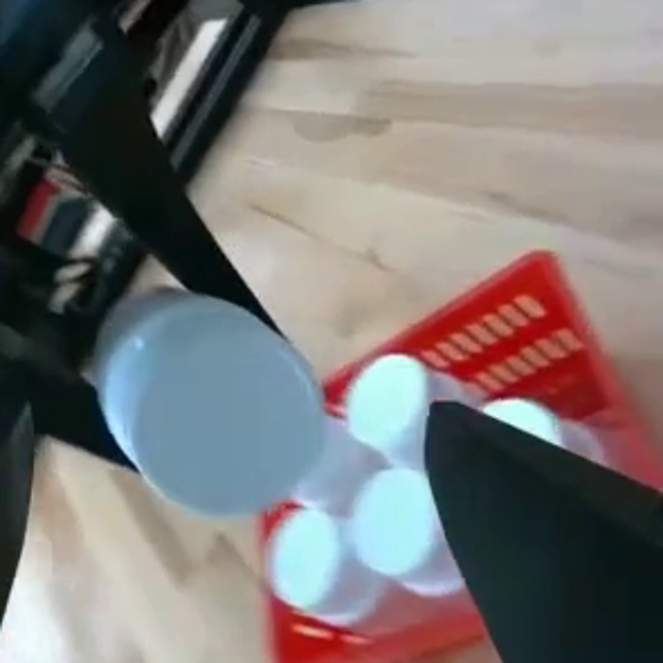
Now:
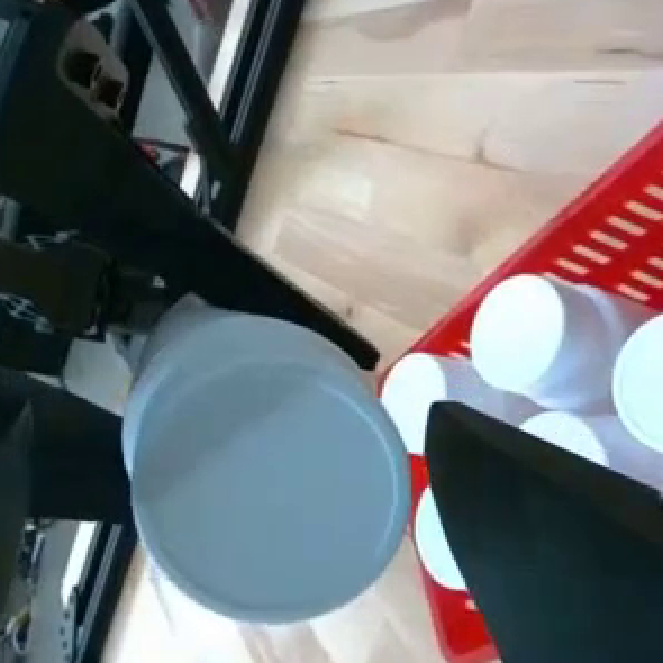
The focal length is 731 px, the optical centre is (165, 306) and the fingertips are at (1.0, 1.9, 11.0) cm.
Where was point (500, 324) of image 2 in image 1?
[374, 391]
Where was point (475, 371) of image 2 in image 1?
[345, 429]
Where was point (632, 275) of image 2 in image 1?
[479, 375]
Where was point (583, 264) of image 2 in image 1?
[444, 357]
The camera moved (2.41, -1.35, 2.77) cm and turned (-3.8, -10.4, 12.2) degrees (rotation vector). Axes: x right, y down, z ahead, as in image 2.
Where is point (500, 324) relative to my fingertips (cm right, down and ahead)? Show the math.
Same point in image 1: (374, 391)
Lens distortion: small
Without the rotation = (374, 391) rotated by (3.8, 10.4, -12.2) degrees = (534, 283)
Disparity in y = 283 − 324 = -41 px
Pixels from centre = 283 − 306 = -23 px
Depth = (focal length × move down − pixels from centre × move ahead) ÷ disparity = (731 × (-1.35) − (-23) × 2.77) ÷ (-41) = (-986.85 − (-63.71)) ÷ (-41) = -923.14 ÷ (-41) = 22.5 cm
Right of the camera = (x − centre x) × depth ÷ focal length = (500 − 165) × 22.5 ÷ 731 = 10.3 cm
Down from the camera = (y − centre y) × depth ÷ focal length = (324 − 306) × 22.5 ÷ 731 = 0.6 cm
From the fingertips = (right, down, depth) − fingertips = (10.3, 0.6, 22.5) − (1.0, 1.9, 11.0) = (9.3, -1.3, 11.5) cm
Between the fingers? no
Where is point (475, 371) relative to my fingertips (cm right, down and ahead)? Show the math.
Same point in image 1: (345, 429)
Lens distortion: small
Without the rotation = (345, 429) rotated by (3.8, 10.4, -12.2) degrees = (510, 329)
Disparity in y = 329 − 371 = -42 px
Pixels from centre = 329 − 306 = 23 px
Depth = (focal length × move down − pixels from centre × move ahead) ÷ disparity = (731 × (-1.35) − 23 × 2.77) ÷ (-42) = (-986.85 − 63.71) ÷ (-42) = -1050.56 ÷ (-42) = 25.0 cm
Right of the camera = (x − centre x) × depth ÷ focal length = (475 − 165) × 25.0 ÷ 731 = 10.6 cm
Down from the camera = (y − centre y) × depth ÷ focal length = (371 − 306) × 25.0 ÷ 731 = 2.2 cm
From the fingertips = (right, down, depth) − fingertips = (10.6, 2.2, 25.0) − (1.0, 1.9, 11.0) = (9.6, 0.3, 14.0) cm
Between the fingers? no
